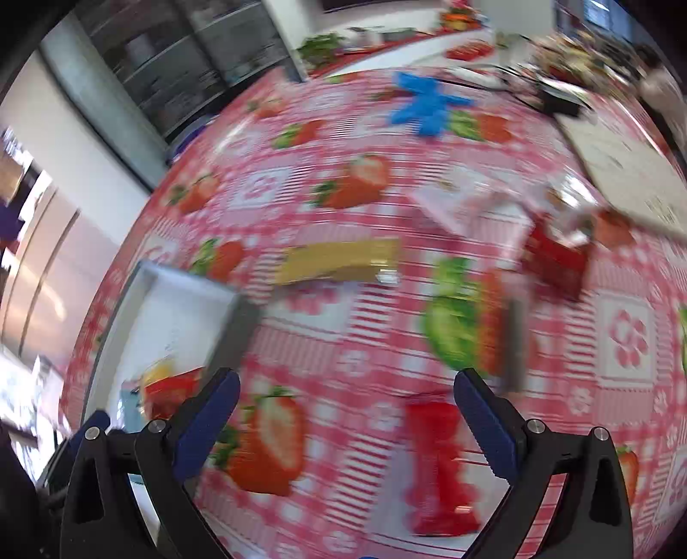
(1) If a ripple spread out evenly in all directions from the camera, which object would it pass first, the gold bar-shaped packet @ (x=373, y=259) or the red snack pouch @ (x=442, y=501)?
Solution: the red snack pouch
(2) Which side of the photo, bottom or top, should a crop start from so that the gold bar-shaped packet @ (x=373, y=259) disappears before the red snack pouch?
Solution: top
